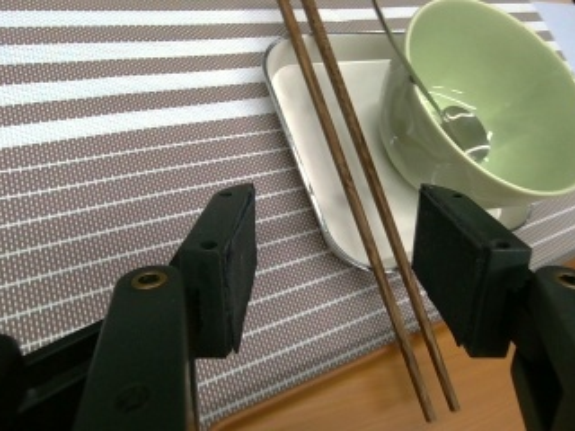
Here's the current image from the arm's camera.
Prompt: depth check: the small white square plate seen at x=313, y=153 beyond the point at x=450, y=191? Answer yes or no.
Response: yes

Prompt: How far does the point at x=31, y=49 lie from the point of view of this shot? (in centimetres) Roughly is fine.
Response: 20 cm

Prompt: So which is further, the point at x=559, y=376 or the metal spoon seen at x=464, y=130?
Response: the metal spoon seen at x=464, y=130

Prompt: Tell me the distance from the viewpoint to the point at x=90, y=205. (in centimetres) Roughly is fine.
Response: 18 cm

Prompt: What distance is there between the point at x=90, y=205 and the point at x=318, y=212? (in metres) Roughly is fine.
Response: 0.10 m

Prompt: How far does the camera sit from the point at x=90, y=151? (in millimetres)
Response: 190 mm

